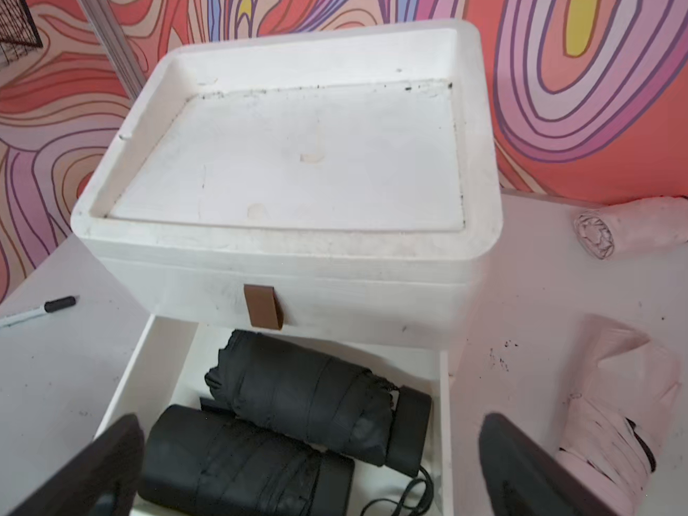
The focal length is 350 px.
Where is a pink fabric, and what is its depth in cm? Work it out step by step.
Position in the image: (648, 224)
Edge pixels: (652, 198), (661, 247)
Apparent span = √((661 - 652)² + (247 - 198)²) = 50 px
Real span ≈ 5.5 cm
Distance from the camera = focal length × real span / apparent span = 350 × 5.5 / 50 = 38.5 cm
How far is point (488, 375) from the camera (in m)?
0.375
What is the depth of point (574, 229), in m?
0.465
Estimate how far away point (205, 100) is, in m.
0.339
